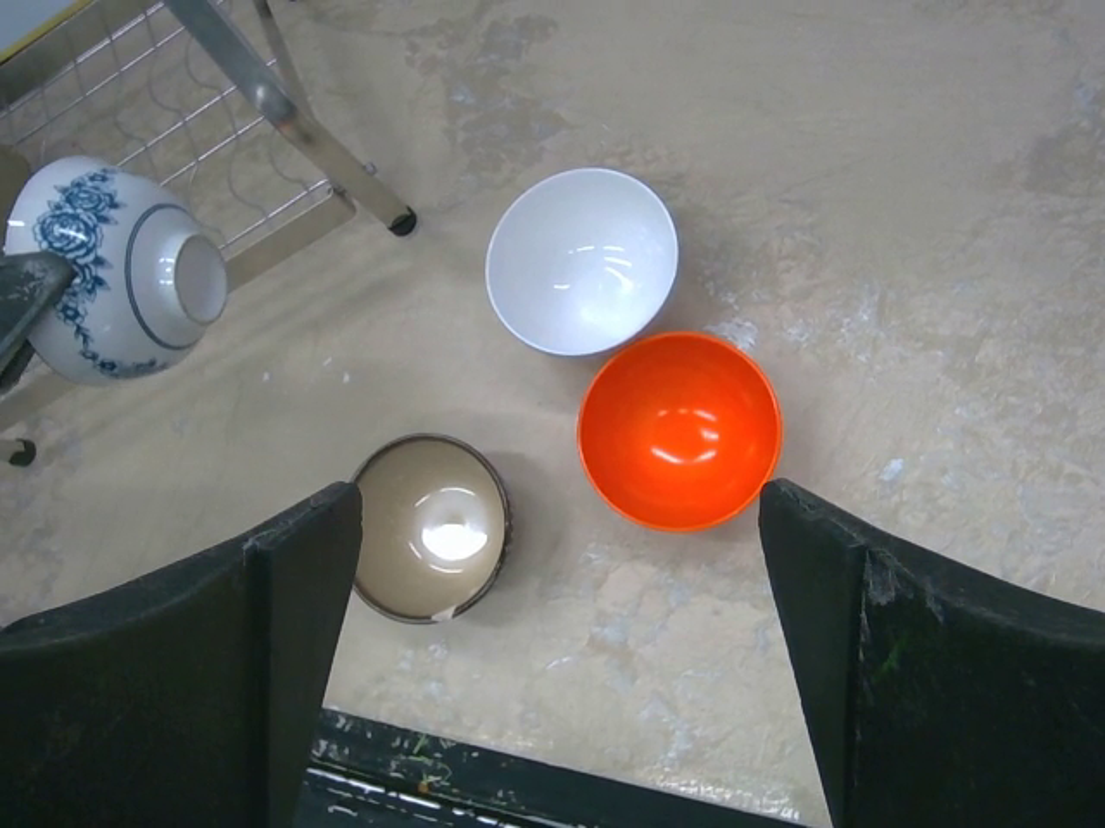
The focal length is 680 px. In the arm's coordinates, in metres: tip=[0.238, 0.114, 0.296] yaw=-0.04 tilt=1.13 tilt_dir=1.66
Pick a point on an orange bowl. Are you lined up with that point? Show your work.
Orange bowl: pixel (681, 421)
Where the gripper would land if lowered vertically: (683, 548)
Error right in the picture: about 0.004 m
Error up in the picture: about 0.075 m
Picture right, in the arm's axes = (cos(yaw), sin(yaw)) = (cos(-0.04), sin(-0.04)) = (0.999, -0.040)
Picture up, in the arm's axes = (-sin(yaw), cos(yaw)) = (0.040, 0.999)
Move = error right * picture right + error up * picture up = 0.004 * (0.999, -0.040) + 0.075 * (0.040, 0.999) = (0.007, 0.075) m
Goal = tip + move = (0.238, 0.114) + (0.007, 0.075) = (0.245, 0.189) m
Length of the move = sqrt(0.007^2 + 0.075^2) = 0.075 m
Lined up (within 0.02 m)? 0.075 >= 0.02, so no
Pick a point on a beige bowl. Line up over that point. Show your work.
Beige bowl: pixel (435, 521)
Where the gripper would land if lowered vertically: (683, 548)
Error right in the picture: about -0.163 m
Error up in the picture: about 0.020 m
Picture right, in the arm's axes = (cos(yaw), sin(yaw)) = (cos(-0.04), sin(-0.04)) = (0.999, -0.040)
Picture up, in the arm's axes = (-sin(yaw), cos(yaw)) = (0.040, 0.999)
Move = error right * picture right + error up * picture up = -0.163 * (0.999, -0.040) + 0.020 * (0.040, 0.999) = (-0.162, 0.027) m
Goal = tip + move = (0.238, 0.114) + (-0.162, 0.027) = (0.076, 0.141) m
Length of the move = sqrt((-0.162)^2 + 0.027^2) = 0.164 m
Lined up to begin with (within 0.02 m)? 0.164 >= 0.02, so no
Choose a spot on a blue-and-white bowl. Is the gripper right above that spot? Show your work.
Blue-and-white bowl: pixel (144, 297)
Where the gripper would land if lowered vertically: (683, 548)
Error right in the picture: about -0.233 m
Error up in the picture: about 0.114 m
Picture right, in the arm's axes = (cos(yaw), sin(yaw)) = (cos(-0.04), sin(-0.04)) = (0.999, -0.040)
Picture up, in the arm's axes = (-sin(yaw), cos(yaw)) = (0.040, 0.999)
Move = error right * picture right + error up * picture up = -0.233 * (0.999, -0.040) + 0.114 * (0.040, 0.999) = (-0.228, 0.123) m
Goal = tip + move = (0.238, 0.114) + (-0.228, 0.123) = (0.010, 0.237) m
Length of the move = sqrt((-0.228)^2 + 0.123^2) = 0.259 m
Lined up (within 0.02 m)? 0.259 >= 0.02, so no
